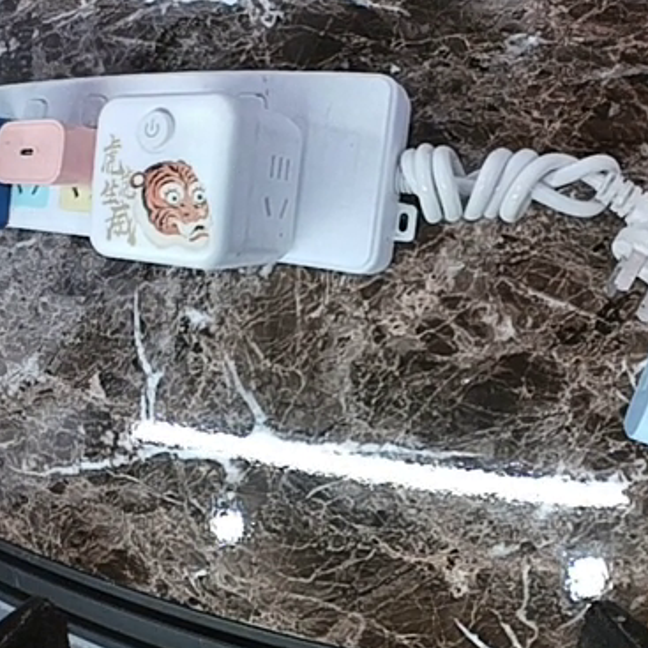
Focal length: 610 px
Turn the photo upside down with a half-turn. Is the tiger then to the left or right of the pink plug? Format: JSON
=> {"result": "left"}
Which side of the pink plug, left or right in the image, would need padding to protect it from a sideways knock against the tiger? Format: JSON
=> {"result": "right"}
